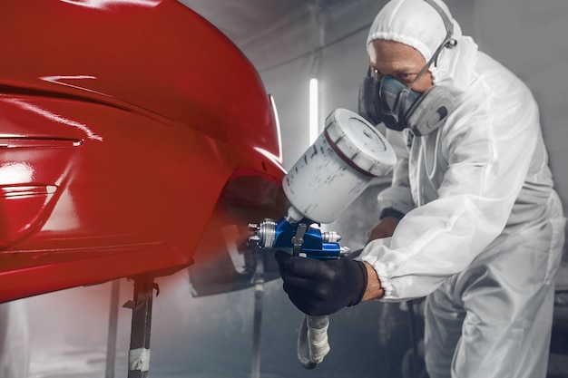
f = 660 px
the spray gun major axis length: 33.3 cm
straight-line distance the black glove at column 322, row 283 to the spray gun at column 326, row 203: 11.8 cm
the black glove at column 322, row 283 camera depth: 89.7 cm
